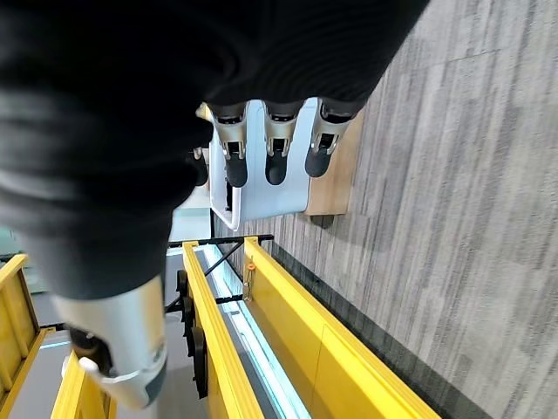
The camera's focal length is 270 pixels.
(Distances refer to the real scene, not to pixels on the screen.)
Q1. How distant is the spot at <312, 334> from the spot at <419, 333>? No need to be exact. Tell me briefly.
A1. I get 310 millimeters.

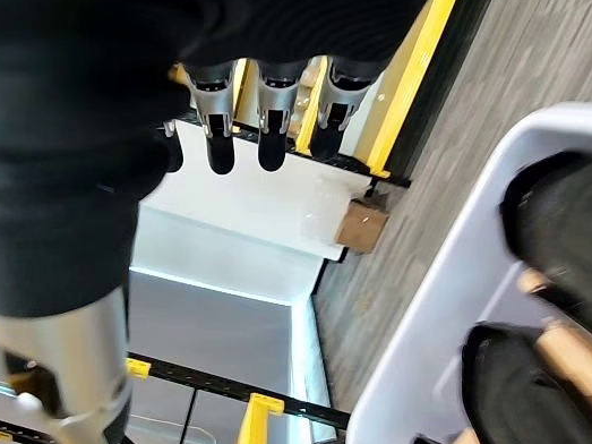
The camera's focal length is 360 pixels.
Q2. How distant is the spot at <571, 349> from the spot at <336, 66>? No need to be exact. Tell me briefly.
A2. I get 354 millimeters.

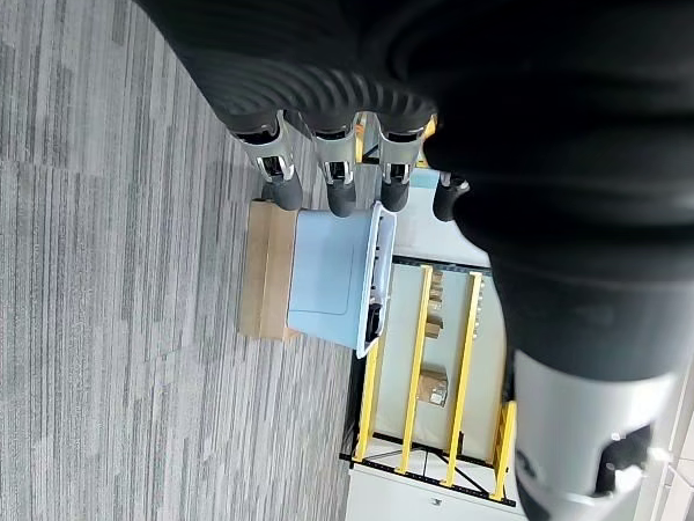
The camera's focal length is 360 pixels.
Q3. How distant is the spot at <559, 200> from the spot at <338, 313>? No need to be exact. Tell me briefly.
A3. I get 1005 millimeters.

